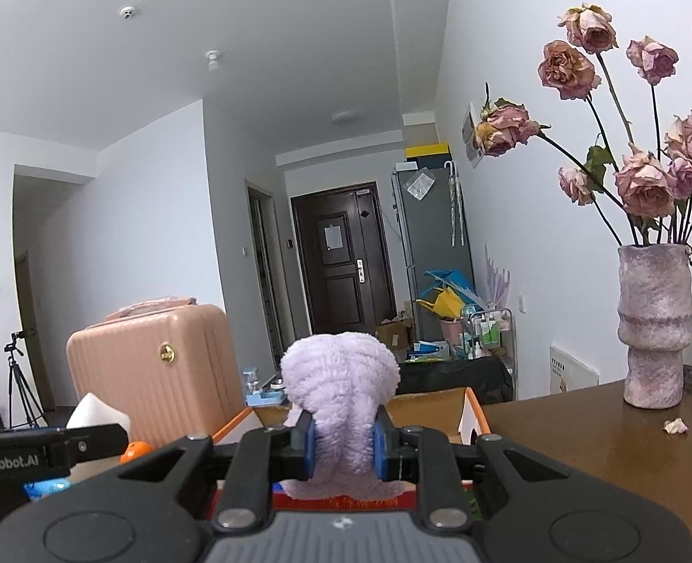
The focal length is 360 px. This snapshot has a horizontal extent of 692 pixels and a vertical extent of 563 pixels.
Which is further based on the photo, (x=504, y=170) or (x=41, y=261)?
(x=41, y=261)

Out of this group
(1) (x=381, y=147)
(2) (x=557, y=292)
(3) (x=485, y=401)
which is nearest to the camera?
(3) (x=485, y=401)

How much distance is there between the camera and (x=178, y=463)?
6.9 cm

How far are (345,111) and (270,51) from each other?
1465mm

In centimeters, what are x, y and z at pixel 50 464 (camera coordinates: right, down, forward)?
(-12.5, 7.1, 9.8)

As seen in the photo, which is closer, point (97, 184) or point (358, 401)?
point (358, 401)

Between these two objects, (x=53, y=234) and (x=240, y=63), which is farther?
(x=53, y=234)

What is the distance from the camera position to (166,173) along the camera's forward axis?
2769mm

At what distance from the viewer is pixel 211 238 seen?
8.980ft

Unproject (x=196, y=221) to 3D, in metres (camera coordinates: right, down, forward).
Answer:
(-1.204, -0.510, 2.745)

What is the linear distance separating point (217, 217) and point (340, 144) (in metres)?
2.297

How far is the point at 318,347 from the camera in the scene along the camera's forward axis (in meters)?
0.142

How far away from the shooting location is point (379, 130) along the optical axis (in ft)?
13.987

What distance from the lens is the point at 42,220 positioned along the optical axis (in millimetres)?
3040

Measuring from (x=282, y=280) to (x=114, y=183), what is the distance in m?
2.173

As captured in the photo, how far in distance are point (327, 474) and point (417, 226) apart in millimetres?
2973

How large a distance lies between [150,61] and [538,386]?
10.305ft

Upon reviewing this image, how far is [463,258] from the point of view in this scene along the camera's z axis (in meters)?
2.931

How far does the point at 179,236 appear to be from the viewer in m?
2.772

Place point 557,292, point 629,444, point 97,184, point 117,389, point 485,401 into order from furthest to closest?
point 97,184 > point 557,292 > point 485,401 > point 117,389 > point 629,444

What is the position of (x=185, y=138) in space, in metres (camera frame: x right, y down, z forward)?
(-1.361, -1.268, 2.733)

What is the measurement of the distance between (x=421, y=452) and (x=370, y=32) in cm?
280.2

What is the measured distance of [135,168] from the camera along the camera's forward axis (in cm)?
282.0
